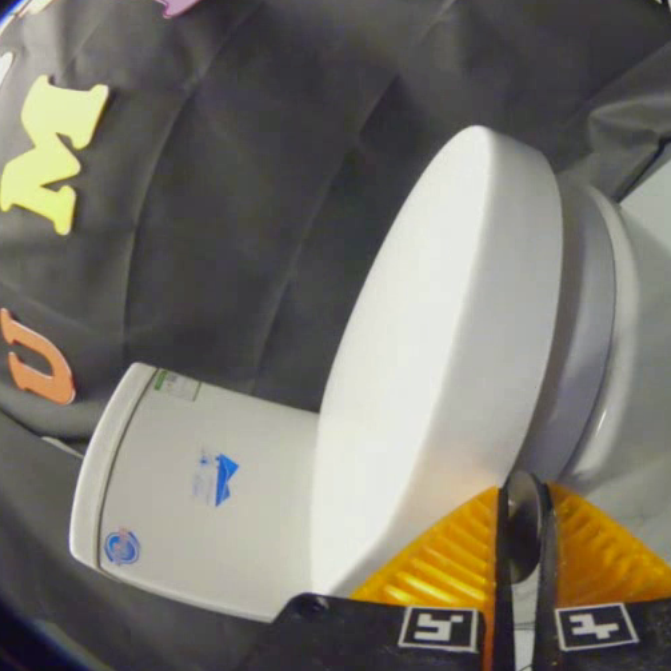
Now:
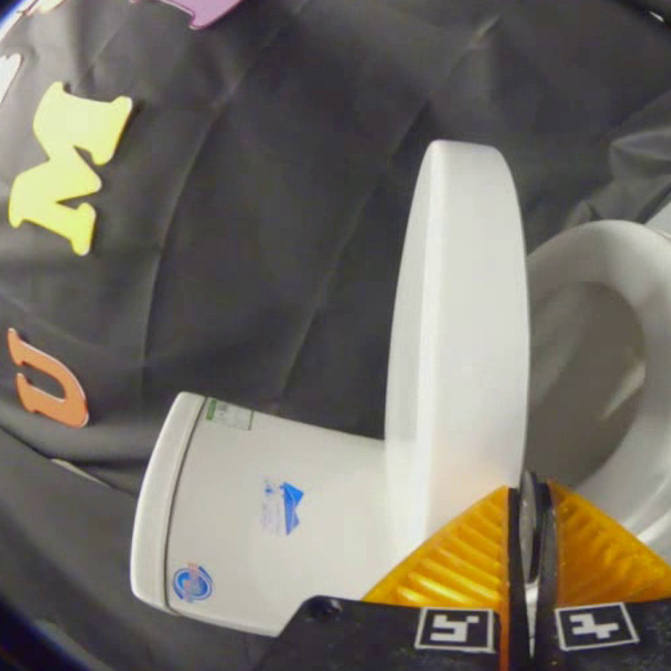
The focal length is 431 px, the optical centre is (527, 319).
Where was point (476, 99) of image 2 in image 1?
[446, 72]
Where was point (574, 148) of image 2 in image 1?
[550, 119]
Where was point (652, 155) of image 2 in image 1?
[632, 124]
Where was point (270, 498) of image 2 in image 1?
[204, 469]
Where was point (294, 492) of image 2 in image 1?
[228, 464]
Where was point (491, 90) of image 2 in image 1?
[460, 62]
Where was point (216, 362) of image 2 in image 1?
[191, 337]
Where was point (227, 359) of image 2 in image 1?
[202, 335]
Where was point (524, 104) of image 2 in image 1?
[495, 74]
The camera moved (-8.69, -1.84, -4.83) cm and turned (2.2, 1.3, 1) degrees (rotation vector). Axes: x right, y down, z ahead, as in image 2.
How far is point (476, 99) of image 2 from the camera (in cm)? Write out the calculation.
In image 1: (446, 72)
Lens distortion: too large to triangulate
Depth by eye ≈ 78.1 cm
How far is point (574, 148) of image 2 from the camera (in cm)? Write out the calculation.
In image 1: (550, 119)
Lens distortion: too large to triangulate
Depth by eye ≈ 90.9 cm
